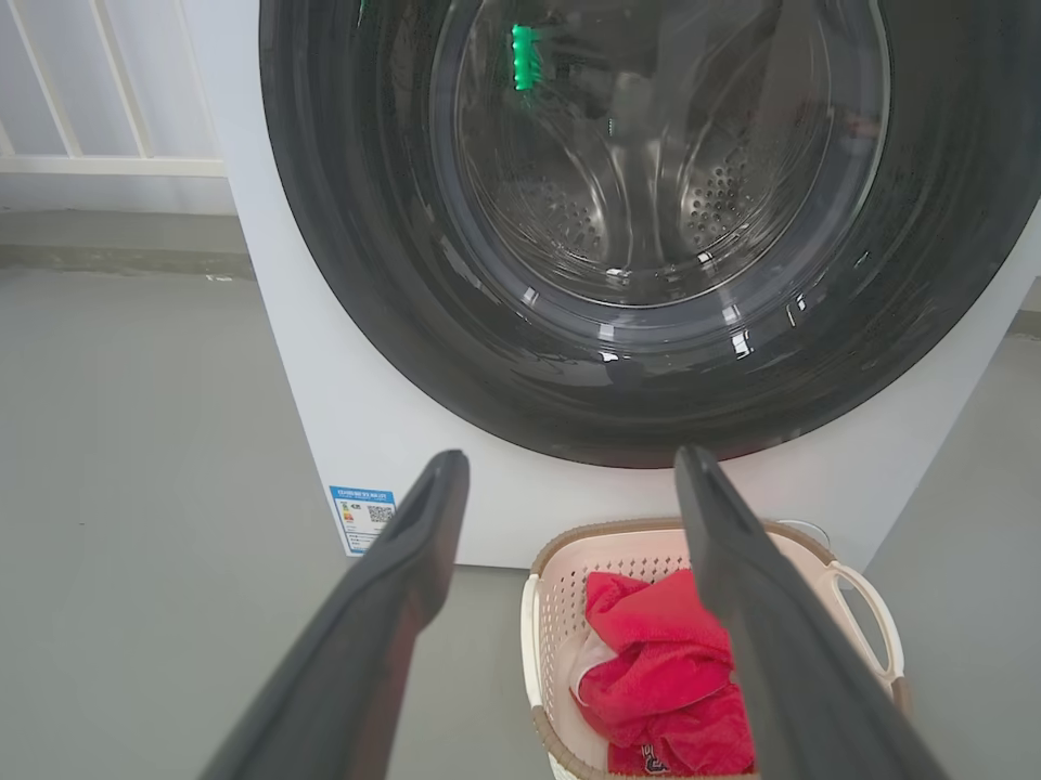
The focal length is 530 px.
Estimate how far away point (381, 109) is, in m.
0.32
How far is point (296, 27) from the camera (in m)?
0.28
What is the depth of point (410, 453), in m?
0.49
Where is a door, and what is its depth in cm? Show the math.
Location: (367, 271)
Edges: (301, 234), (1019, 234)
Span in pixels = 1019 - 301 = 718 px
Physical span: about 45.1 cm
Depth = focal length * physical span / span in pixels = 530 * 45.1 / 718 = 33.3 cm
